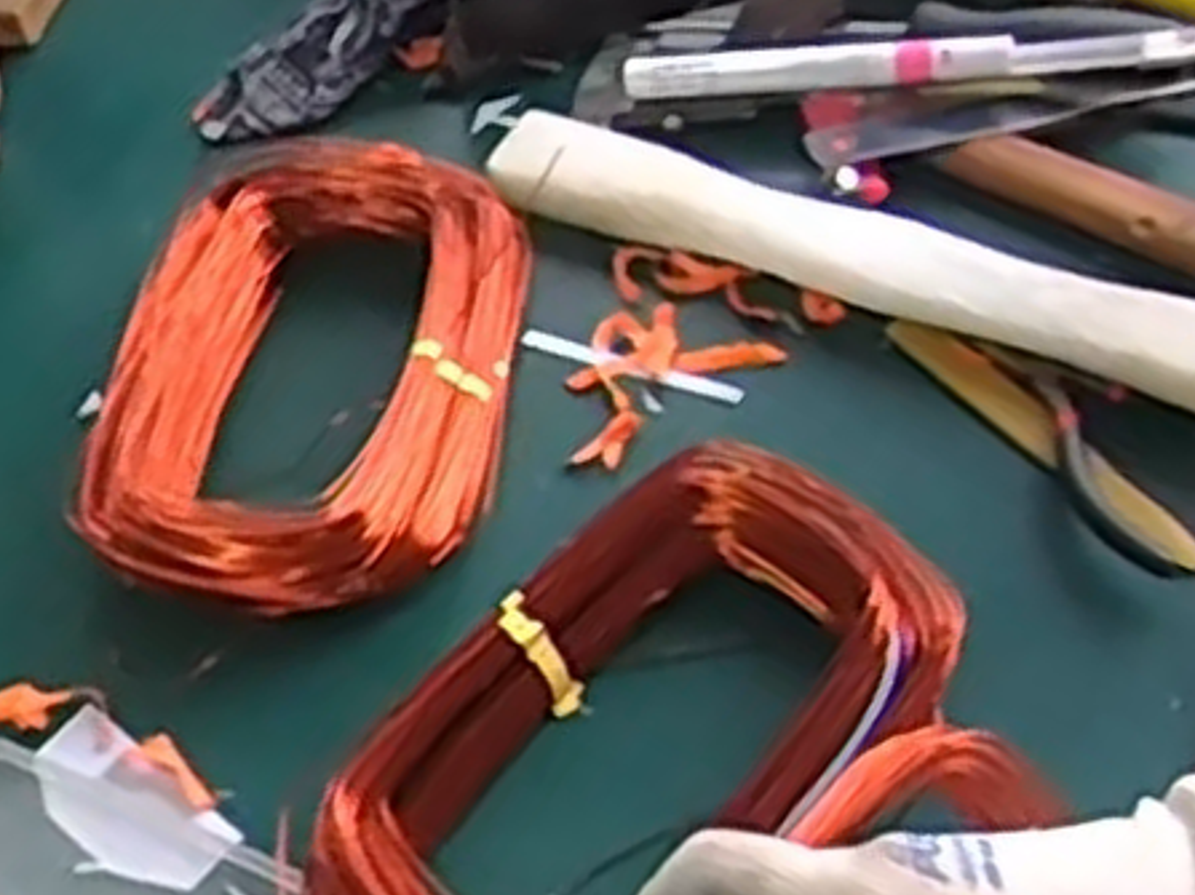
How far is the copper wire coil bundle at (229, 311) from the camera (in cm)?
58.3
